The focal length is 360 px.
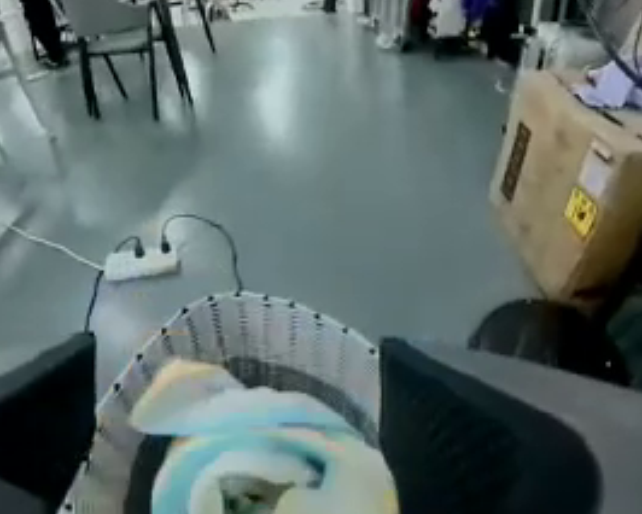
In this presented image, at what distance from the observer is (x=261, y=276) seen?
1029 millimetres

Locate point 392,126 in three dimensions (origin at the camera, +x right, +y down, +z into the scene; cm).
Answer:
(34.9, -59.3, 165.0)

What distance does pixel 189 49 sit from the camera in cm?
286.2

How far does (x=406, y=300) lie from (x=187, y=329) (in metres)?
0.645

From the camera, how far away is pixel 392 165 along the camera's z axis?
1422 millimetres

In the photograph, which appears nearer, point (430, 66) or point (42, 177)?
point (42, 177)

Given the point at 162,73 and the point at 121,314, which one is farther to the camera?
the point at 162,73

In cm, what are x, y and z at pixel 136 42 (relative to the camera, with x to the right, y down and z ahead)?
(-93.9, -109.9, 150.0)

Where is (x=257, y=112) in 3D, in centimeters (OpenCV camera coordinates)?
(-32.3, -76.0, 179.6)

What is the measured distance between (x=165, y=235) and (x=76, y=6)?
4.135 ft

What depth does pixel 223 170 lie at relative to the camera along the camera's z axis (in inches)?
55.14

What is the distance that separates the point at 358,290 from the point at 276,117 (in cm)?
112.0

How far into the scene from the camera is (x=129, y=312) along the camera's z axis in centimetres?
91.9

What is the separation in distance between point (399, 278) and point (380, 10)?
2.704 metres

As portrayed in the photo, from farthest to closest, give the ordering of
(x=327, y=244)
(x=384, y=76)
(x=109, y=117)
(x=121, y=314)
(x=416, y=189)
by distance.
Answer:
(x=384, y=76) > (x=109, y=117) > (x=416, y=189) > (x=327, y=244) > (x=121, y=314)

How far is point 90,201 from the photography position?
1237mm

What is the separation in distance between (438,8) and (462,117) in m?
1.063

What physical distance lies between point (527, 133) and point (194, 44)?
3199 mm

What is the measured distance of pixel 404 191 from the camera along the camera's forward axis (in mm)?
1304

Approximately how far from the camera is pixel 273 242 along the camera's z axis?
1122mm

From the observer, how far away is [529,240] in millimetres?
1028

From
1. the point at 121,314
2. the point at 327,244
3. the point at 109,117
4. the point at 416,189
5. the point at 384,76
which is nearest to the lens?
the point at 121,314

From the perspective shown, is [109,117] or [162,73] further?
[162,73]
